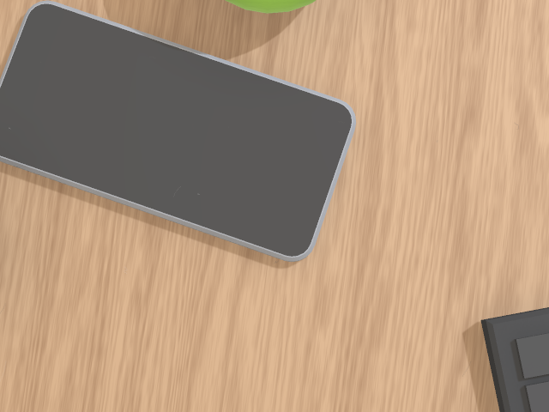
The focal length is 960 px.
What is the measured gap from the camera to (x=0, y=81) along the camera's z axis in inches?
16.24

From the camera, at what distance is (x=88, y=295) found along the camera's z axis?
0.411 metres

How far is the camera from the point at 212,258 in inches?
16.24

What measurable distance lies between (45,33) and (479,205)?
0.660ft

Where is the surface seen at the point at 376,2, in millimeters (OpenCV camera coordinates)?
(45, -90, 424)

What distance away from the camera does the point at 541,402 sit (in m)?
0.390

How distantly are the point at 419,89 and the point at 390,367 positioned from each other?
0.121 m

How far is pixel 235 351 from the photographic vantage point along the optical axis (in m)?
0.408

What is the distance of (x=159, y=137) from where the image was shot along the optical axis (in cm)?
40.9

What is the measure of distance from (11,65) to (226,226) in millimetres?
115

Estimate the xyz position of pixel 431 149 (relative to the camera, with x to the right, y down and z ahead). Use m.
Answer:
(0.068, -0.024, 0.417)

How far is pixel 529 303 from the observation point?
41.1 cm

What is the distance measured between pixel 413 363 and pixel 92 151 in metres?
0.163

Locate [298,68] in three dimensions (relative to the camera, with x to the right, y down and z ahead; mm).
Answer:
(11, -60, 421)

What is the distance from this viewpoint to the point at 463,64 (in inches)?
16.59

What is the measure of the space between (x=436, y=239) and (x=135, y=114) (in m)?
0.139

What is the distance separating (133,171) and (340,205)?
0.090 m

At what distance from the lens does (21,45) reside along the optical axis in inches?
16.27
